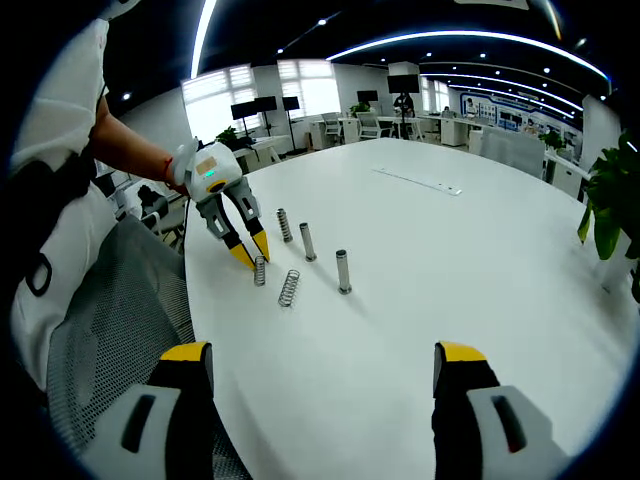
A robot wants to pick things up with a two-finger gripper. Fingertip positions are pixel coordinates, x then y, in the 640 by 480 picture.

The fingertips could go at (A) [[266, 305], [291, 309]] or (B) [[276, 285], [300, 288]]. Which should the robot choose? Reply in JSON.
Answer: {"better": "B", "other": "slips"}

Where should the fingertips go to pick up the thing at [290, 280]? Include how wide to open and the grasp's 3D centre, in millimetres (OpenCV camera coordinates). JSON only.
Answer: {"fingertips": [[277, 286], [299, 288]], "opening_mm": 32, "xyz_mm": [-47, 53, 273]}

